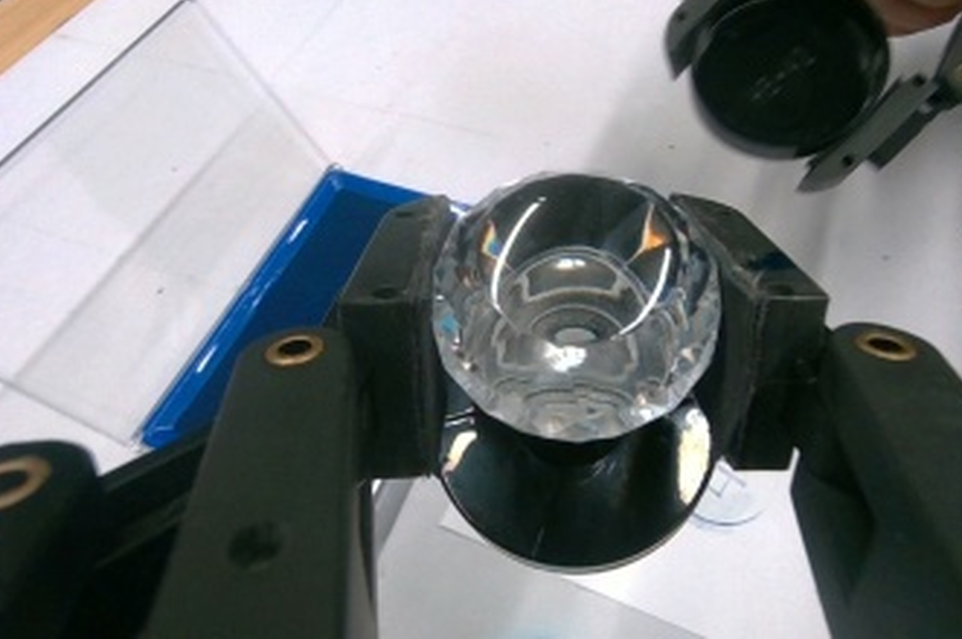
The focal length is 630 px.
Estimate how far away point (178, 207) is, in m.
0.292
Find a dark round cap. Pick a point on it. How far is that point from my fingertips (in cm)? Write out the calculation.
Where the fingertips would meet: at (554, 263), depth ≈ 10.8 cm
Dark round cap: at (794, 47), depth ≈ 18.0 cm
Forward = object depth − fingertip depth = 18.0 − 10.8 = 7.2 cm
Right of the fingertips ≈ 7.2 cm
Down from the fingertips ≈ -6.5 cm
Distance = √(forward² + right² + down²) = √(7.2² + 7.2² + (-6.5)²) = 12.1 cm
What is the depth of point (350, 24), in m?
0.362
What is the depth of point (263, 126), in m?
0.321
